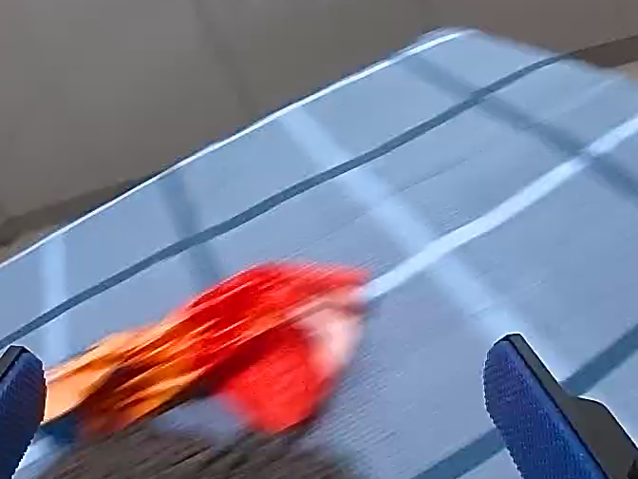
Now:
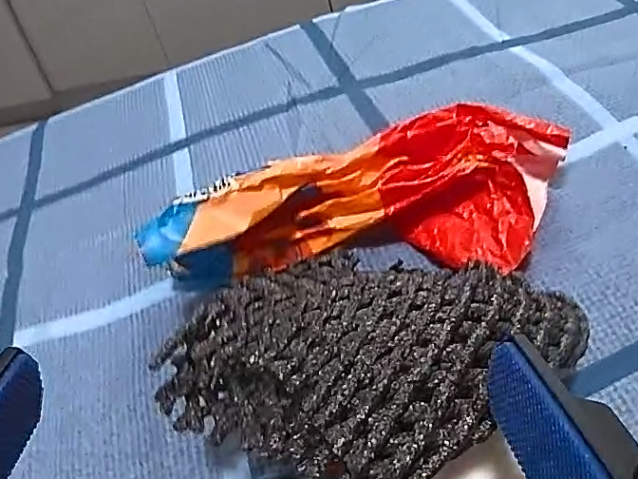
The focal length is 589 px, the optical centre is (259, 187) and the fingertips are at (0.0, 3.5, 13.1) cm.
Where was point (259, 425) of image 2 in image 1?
out of view
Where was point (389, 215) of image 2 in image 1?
[198, 378]
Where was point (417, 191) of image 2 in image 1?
[220, 354]
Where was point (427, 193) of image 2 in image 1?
[230, 354]
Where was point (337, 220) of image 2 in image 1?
[157, 385]
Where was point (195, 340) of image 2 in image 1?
out of view
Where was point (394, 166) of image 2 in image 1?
[201, 333]
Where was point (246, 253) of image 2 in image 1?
[86, 421]
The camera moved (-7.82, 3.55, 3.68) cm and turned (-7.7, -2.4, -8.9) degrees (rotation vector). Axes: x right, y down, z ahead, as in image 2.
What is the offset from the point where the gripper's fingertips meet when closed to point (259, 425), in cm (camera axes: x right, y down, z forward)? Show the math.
Match in image 1: out of view, so can't triangulate
Estimated depth ≈ 15.1 cm
Right of the camera ≈ 0.0 cm
Down from the camera ≈ 6.5 cm
From the fingertips = (right, down, depth) − fingertips = (0.0, 6.5, 15.1) − (0.0, 3.5, 13.1) = (0.0, 3.0, 2.0) cm
Between the fingers? no
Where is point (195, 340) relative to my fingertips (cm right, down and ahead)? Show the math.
Match in image 1: out of view, so can't triangulate
Estimated depth ≈ 17.6 cm
Right of the camera ≈ -2.0 cm
Down from the camera ≈ 4.7 cm
From the fingertips = (right, down, depth) − fingertips = (-2.0, 4.7, 17.6) − (0.0, 3.5, 13.1) = (-2.0, 1.2, 4.5) cm
Between the fingers? no
